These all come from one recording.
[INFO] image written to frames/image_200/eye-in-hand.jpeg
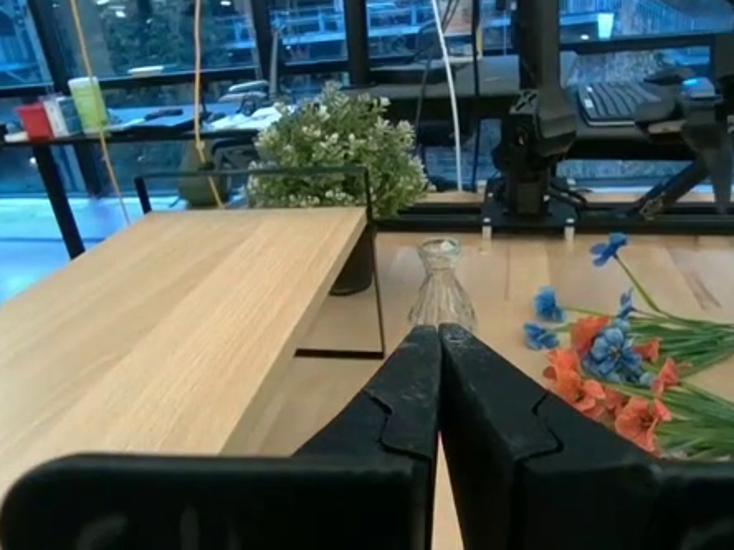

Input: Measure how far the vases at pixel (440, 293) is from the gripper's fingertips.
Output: ~34.2cm
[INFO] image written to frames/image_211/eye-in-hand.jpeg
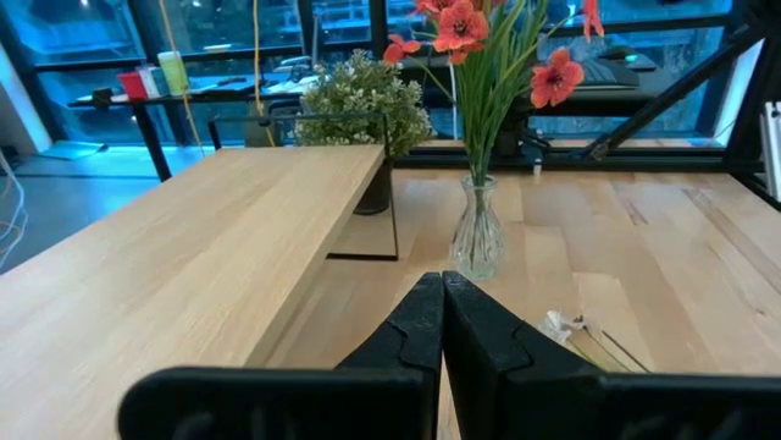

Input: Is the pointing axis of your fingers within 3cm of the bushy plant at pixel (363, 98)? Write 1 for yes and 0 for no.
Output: 0
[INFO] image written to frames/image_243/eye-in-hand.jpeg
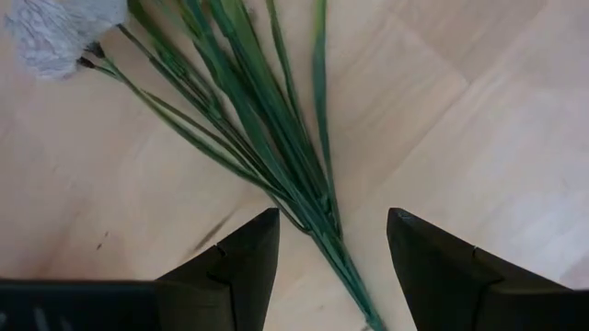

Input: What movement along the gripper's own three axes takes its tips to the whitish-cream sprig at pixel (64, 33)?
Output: left: 10.4cm, then up: 6.6cm, then forward: 3.3cm
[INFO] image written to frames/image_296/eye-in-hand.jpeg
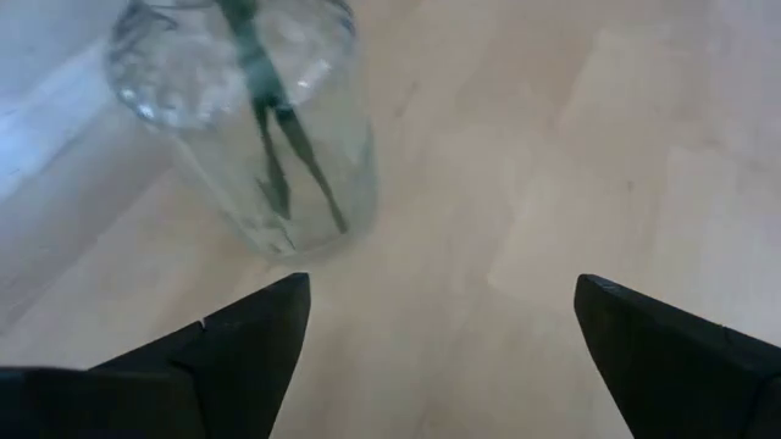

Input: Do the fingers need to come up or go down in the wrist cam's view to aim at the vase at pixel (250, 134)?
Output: up
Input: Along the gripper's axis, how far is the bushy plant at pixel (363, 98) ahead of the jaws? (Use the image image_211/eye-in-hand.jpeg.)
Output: ~42.2cm
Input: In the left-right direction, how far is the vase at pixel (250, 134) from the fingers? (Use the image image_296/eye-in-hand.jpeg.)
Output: left: 4.4cm
